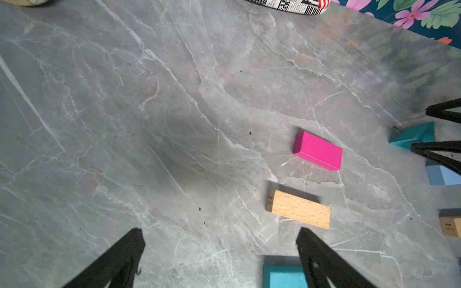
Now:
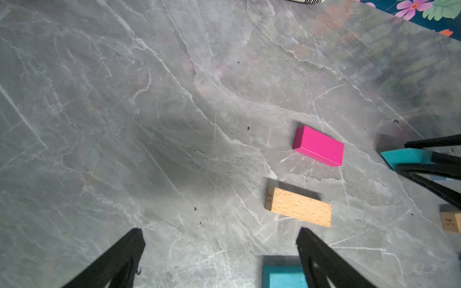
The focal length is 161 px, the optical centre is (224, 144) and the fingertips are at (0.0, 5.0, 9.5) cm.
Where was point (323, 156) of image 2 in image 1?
[322, 160]
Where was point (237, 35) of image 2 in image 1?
[239, 45]
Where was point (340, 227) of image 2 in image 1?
[339, 229]
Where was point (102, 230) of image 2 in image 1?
[113, 228]
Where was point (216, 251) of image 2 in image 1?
[219, 250]
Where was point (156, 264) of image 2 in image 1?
[163, 261]
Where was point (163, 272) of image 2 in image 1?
[169, 268]
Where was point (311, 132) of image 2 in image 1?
[311, 137]
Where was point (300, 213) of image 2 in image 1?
[300, 215]
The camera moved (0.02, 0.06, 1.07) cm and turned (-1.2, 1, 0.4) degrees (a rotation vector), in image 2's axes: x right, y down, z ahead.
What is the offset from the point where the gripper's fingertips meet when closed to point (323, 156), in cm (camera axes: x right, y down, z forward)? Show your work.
Match in image 1: (322, 160)
Lens distortion: small
Without the rotation = (322, 160) rotated by (1.2, -1, -0.4) degrees = (318, 156)
Shift in x = 318 - 323 = -5 px, too small to triangulate
Estimated depth ≈ 19.6 cm
Right of the camera = (x - centre x) * depth / focal length = (323 - 224) * 19.6 / 161 = 12.1 cm
Down from the camera = (y - centre y) * depth / focal length = (156 - 144) * 19.6 / 161 = 1.5 cm
Offset = (right, down, depth) - fingertips = (12.1, 1.5, 19.6) - (0.0, 5.0, 9.5) = (12.1, -3.5, 10.1) cm
Would the fingertips close on that exact spot? no
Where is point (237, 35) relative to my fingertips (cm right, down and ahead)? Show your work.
Match in image 1: (239, 45)
Lens distortion: small
Without the rotation = (239, 45) rotated by (1.2, -1, -0.4) degrees = (236, 40)
Shift in y = 40 - 35 = 5 px, too small to triangulate
Estimated depth ≈ 22.0 cm
Right of the camera ≈ 1.7 cm
Down from the camera ≈ -13.9 cm
Offset = (right, down, depth) - fingertips = (1.7, -13.9, 22.0) - (0.0, 5.0, 9.5) = (1.7, -18.9, 12.5) cm
Would the fingertips close on that exact spot? no
